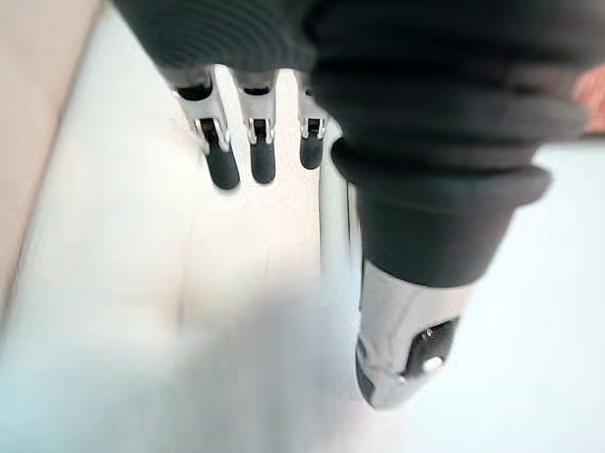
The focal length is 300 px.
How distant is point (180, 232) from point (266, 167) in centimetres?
20.1

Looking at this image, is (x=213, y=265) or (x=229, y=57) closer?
(x=229, y=57)

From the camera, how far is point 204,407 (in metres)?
0.31

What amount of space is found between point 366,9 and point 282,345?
366 millimetres

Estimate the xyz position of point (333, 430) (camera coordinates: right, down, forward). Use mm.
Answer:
(39, 254, 362)

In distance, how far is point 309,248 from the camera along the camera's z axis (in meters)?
0.42

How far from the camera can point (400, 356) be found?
98 millimetres

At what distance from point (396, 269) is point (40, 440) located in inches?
14.25

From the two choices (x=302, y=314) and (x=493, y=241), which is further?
(x=302, y=314)

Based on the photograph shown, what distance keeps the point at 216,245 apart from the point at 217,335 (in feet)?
0.35

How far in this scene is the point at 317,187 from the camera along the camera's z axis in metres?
0.46

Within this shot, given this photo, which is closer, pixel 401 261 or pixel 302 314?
pixel 401 261

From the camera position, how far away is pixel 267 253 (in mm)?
395

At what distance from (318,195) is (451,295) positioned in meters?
0.39

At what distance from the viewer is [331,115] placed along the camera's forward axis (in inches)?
2.45

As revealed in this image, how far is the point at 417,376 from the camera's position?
108 mm

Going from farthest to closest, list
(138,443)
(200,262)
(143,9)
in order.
(200,262)
(138,443)
(143,9)

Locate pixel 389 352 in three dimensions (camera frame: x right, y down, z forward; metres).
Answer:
(0.029, 0.042, 0.098)

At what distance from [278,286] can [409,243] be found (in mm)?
334

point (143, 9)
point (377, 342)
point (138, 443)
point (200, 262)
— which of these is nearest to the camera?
point (143, 9)

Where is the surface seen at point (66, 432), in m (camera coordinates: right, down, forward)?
(-0.213, 0.186, 0.266)

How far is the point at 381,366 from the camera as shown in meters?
0.10

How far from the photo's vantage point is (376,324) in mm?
93
